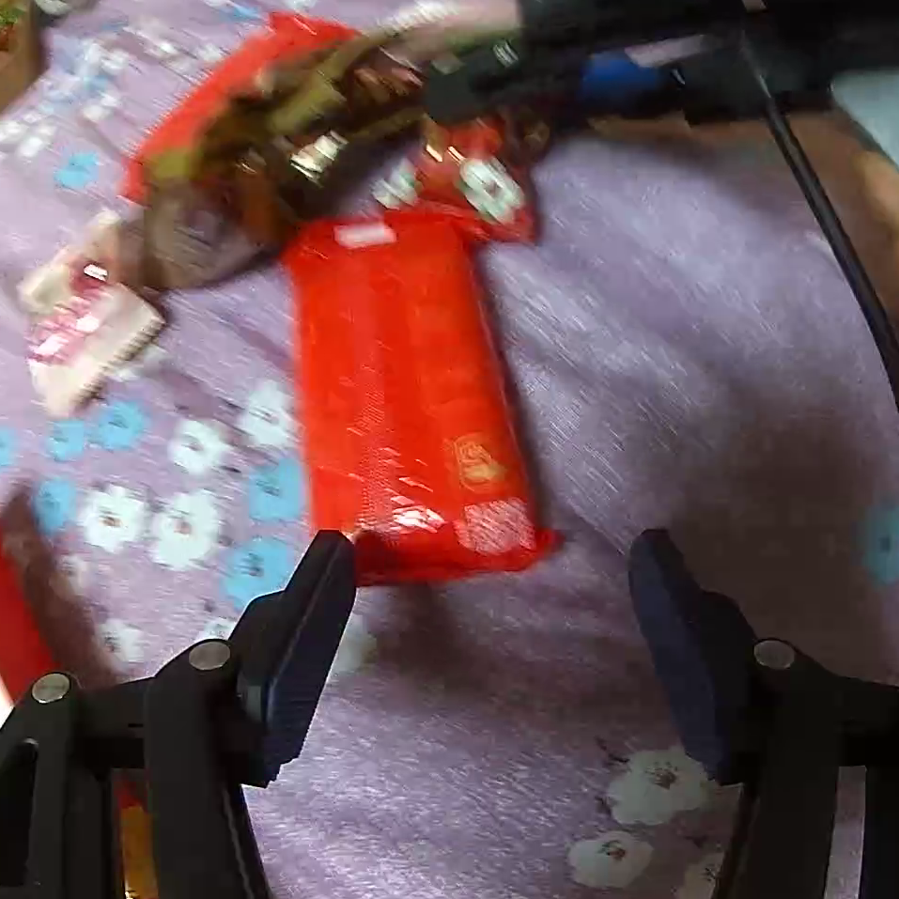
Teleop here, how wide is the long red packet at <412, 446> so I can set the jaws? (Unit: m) Close to 0.05 m.
